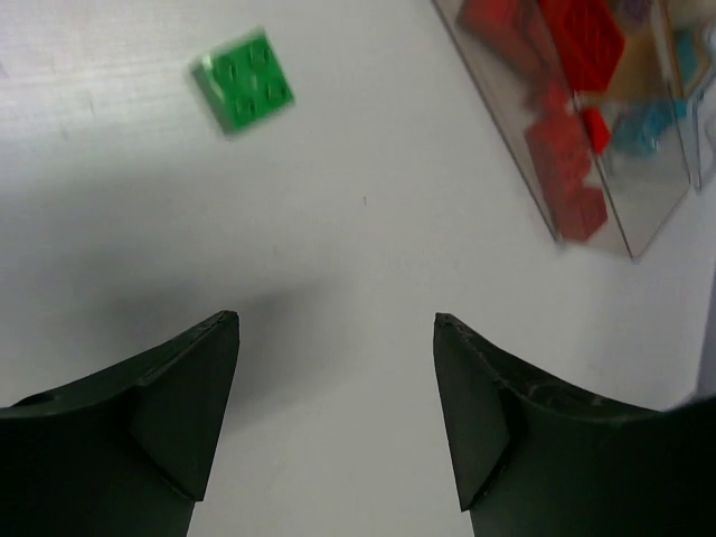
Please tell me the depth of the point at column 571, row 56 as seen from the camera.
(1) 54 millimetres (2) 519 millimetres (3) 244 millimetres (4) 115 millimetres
(3)
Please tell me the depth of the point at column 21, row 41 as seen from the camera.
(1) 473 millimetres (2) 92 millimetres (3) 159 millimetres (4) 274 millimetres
(3)
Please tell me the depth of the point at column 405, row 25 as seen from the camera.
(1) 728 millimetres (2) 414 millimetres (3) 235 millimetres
(3)
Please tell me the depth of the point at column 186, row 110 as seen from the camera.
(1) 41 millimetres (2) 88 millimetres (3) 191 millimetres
(3)
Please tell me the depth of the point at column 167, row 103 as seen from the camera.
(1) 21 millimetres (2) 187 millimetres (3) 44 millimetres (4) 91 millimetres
(2)
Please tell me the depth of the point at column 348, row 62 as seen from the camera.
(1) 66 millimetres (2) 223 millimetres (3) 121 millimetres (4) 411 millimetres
(2)
